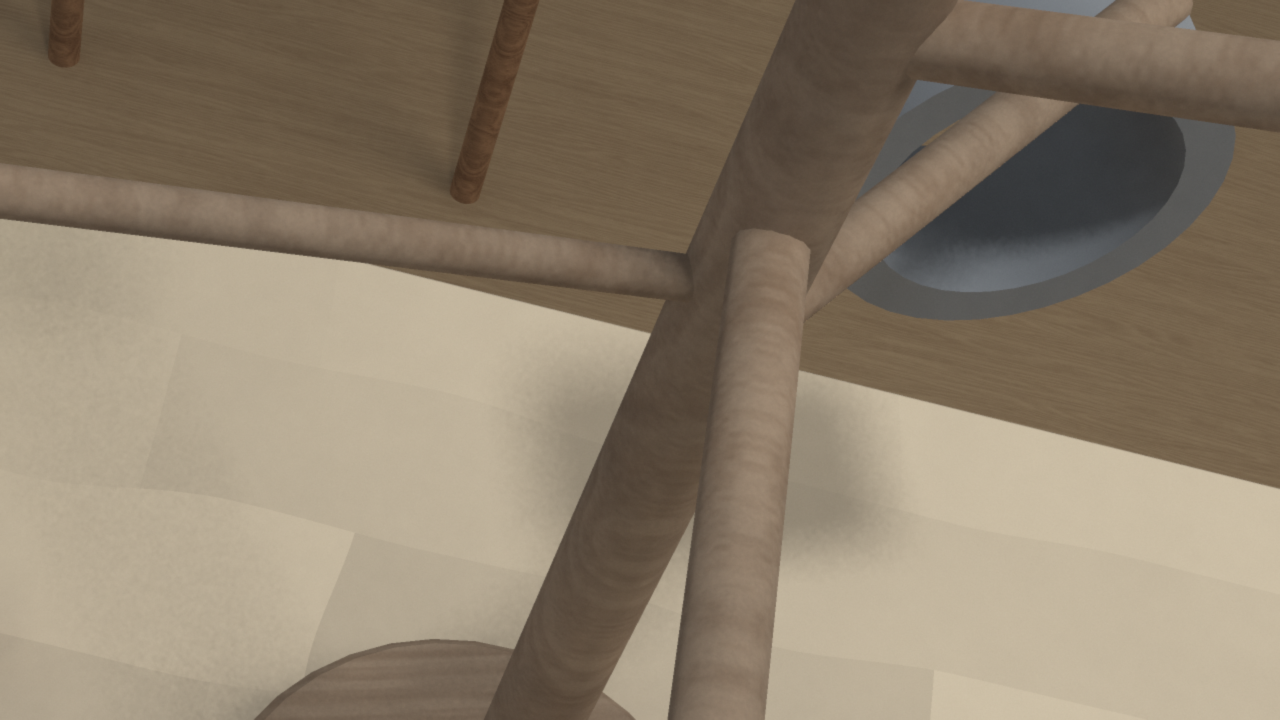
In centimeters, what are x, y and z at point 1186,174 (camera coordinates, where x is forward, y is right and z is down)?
(52.6, 13.0, -4.4)

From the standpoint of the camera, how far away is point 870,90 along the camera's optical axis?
33.8 centimetres

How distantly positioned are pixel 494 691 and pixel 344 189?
1393 millimetres

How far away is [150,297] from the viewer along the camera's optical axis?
0.696m

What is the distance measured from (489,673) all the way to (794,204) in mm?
304

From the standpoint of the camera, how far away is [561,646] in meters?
0.478

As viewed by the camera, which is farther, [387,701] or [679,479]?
[387,701]

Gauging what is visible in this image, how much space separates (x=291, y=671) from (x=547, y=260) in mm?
292

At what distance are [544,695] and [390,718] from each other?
0.133 m

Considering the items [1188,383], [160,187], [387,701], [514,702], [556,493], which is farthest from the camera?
[1188,383]

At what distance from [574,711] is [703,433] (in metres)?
0.114

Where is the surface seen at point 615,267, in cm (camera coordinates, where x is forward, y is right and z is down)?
(37.9, -0.4, -1.6)

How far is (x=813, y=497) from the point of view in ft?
2.350

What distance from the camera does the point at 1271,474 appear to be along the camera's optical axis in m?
2.065

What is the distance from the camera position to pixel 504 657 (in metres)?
0.637

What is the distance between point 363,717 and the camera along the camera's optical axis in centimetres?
61.4

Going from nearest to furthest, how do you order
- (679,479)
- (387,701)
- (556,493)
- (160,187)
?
(160,187) < (679,479) < (387,701) < (556,493)

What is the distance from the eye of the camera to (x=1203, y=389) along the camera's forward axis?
6.912ft

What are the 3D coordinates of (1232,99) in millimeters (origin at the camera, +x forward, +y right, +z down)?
(314, 84, -37)

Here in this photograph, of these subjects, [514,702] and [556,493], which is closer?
[514,702]

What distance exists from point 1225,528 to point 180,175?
1353 mm

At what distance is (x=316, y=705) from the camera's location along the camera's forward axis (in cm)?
61.3

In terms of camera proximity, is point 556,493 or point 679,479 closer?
point 679,479
